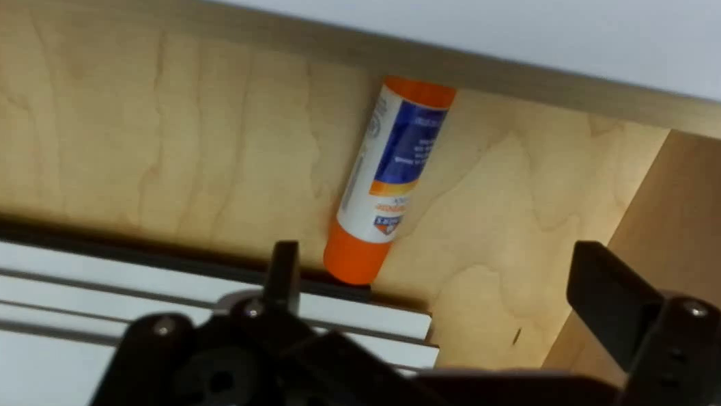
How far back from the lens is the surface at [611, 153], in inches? 8.1 inches.
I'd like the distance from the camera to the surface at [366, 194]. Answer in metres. 0.184 metres.
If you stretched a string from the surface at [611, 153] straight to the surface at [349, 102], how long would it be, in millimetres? 107 millimetres.
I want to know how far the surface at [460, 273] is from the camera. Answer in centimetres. 23.5 centimetres.
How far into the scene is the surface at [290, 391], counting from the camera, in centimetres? 9.4 centimetres.
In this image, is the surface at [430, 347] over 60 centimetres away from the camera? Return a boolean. False
